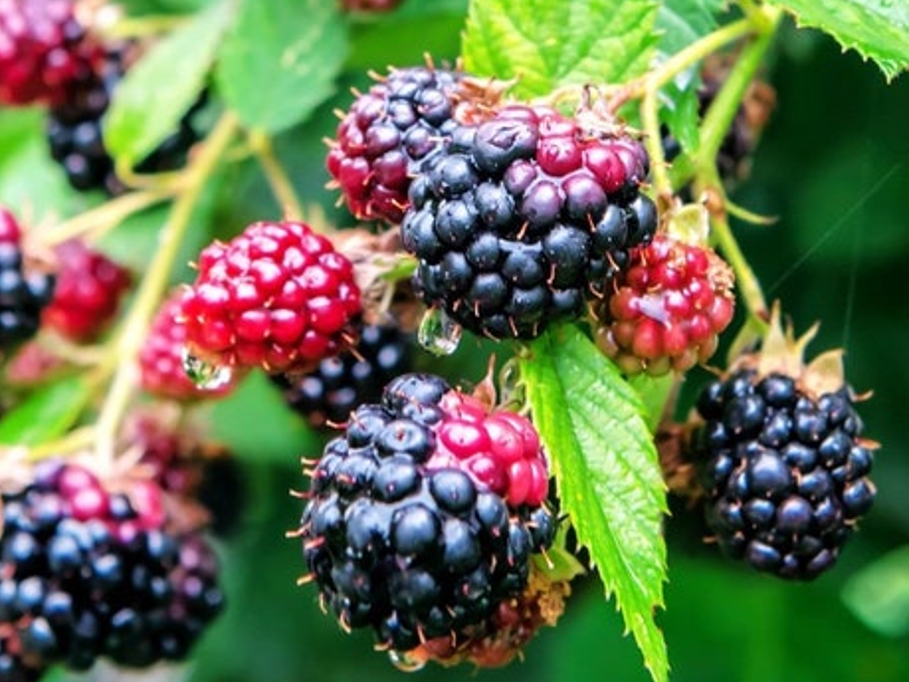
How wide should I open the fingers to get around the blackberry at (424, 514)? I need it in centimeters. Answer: approx. 2.1 cm
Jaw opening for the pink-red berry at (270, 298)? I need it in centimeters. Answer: approx. 1.7 cm
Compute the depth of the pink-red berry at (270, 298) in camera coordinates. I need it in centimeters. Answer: approx. 25.6 cm
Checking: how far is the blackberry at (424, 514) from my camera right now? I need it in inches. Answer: approx. 9.1 in
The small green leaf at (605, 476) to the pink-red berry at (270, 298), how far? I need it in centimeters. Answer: approx. 3.7 cm
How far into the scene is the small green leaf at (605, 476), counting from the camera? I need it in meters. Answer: approx. 0.240 m
